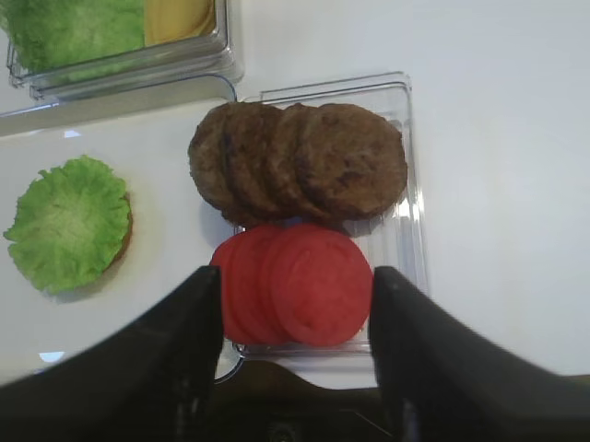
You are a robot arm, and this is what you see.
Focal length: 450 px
Should a person facing the camera turn right to look at the lettuce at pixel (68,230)?

yes

From the camera's view, to sweep the lettuce away from the gripper, do you sweep to the left?

yes

